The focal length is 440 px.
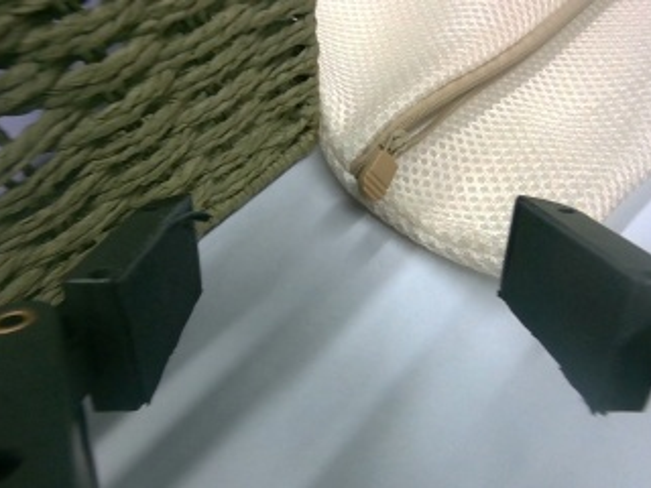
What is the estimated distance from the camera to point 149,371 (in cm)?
7.9

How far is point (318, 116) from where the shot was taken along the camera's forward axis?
157 millimetres

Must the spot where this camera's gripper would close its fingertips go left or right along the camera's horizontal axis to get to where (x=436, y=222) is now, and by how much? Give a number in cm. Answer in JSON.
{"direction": "right", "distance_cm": 3.3}

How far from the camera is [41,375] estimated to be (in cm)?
5.9

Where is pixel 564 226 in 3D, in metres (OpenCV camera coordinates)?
(0.047, -0.003, 0.086)

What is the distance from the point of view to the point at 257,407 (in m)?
0.125

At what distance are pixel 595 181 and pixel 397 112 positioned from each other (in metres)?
0.073

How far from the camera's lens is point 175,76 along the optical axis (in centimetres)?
10.7

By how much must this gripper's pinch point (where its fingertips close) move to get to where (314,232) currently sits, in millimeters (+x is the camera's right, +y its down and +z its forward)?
(-8, 1, 46)

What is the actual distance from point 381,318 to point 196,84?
0.279ft

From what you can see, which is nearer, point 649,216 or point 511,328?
point 511,328

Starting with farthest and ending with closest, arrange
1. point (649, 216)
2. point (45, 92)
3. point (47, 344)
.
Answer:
point (649, 216)
point (45, 92)
point (47, 344)

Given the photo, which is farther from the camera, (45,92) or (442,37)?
(442,37)

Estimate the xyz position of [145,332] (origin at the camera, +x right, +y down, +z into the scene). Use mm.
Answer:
(-32, 16, 77)

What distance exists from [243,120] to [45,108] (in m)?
0.056

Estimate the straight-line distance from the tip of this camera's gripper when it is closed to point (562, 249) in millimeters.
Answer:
48

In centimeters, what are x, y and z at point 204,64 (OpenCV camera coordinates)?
(-3.0, -4.5, 10.9)

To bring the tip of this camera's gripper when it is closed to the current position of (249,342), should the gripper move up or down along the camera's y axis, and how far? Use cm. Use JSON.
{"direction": "down", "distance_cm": 3.4}

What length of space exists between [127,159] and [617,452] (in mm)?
151

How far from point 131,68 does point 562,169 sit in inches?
5.52

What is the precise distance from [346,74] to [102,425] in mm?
148

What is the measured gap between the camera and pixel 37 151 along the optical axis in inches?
3.61

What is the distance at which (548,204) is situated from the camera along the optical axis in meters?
0.096

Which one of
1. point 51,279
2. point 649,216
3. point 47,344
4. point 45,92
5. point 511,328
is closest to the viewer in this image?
point 47,344

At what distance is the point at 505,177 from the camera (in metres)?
0.155

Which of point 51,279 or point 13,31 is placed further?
point 51,279

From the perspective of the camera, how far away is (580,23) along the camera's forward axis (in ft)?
0.657
